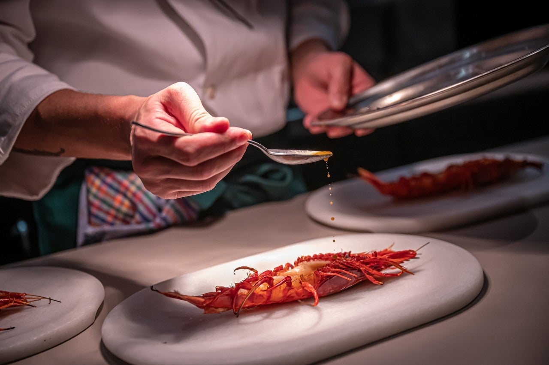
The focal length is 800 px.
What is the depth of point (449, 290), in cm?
58.5
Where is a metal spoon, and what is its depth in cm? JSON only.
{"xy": [268, 152], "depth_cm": 61.6}
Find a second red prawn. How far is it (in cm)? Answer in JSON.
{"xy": [449, 178], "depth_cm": 83.3}
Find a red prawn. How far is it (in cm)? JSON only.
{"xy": [300, 280], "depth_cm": 62.4}
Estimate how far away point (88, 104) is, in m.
0.67
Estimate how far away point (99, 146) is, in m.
0.68
